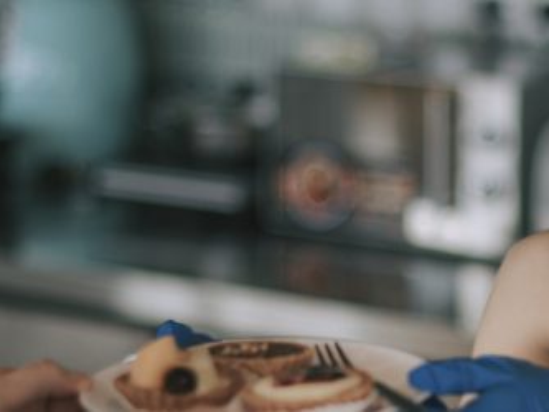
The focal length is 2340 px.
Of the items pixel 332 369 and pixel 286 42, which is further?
pixel 286 42

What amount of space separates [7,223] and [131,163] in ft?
0.77

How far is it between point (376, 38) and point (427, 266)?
2.04ft

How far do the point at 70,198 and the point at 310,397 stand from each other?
269 centimetres

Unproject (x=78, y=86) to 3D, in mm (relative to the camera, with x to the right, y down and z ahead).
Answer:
(-349, -214, 4242)

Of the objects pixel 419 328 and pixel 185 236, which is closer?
pixel 419 328

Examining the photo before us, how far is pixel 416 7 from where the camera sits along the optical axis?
162 inches

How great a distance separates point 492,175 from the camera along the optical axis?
11.8 ft

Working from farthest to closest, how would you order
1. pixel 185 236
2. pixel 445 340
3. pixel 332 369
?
pixel 185 236 > pixel 445 340 > pixel 332 369

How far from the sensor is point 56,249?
12.7 feet

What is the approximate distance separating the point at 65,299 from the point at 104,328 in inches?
4.2

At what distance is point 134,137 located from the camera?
434cm

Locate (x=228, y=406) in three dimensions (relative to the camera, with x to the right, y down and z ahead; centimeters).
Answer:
(-3, 14, 168)

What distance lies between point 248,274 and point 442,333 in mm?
454

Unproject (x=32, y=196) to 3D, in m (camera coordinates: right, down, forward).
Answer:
(-0.44, -0.02, 4.31)

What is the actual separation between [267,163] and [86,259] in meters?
0.34

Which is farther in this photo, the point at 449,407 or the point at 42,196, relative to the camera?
the point at 42,196

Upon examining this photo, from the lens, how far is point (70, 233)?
401cm

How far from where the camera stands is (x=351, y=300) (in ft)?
11.4

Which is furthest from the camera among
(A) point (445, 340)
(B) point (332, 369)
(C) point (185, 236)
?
(C) point (185, 236)

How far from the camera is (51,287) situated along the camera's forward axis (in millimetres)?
3777

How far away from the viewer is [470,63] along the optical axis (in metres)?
3.72

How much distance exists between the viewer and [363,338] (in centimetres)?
341
